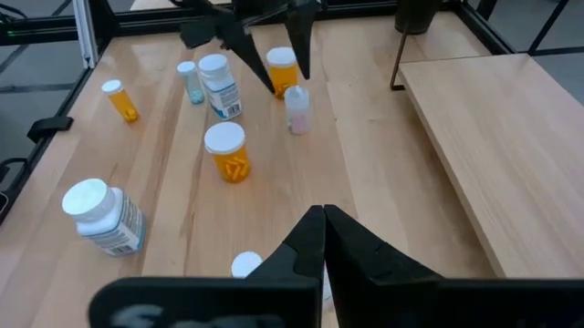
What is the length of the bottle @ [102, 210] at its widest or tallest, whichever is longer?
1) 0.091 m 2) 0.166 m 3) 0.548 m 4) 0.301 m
1)
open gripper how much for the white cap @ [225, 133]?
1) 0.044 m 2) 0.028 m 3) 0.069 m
1)
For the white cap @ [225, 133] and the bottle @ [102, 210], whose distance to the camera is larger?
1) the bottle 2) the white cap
2)
